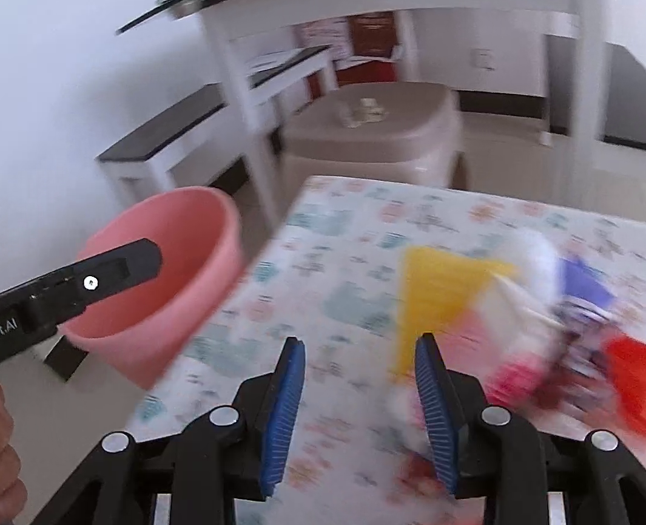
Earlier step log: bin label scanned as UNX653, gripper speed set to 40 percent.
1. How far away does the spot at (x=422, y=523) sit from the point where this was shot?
6.3 inches
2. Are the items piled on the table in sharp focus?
No, they look blurry.
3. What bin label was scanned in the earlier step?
UNX653
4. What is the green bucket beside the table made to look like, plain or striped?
The bucket is pink, and it's plain.
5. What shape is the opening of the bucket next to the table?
The bucket's opening is round.
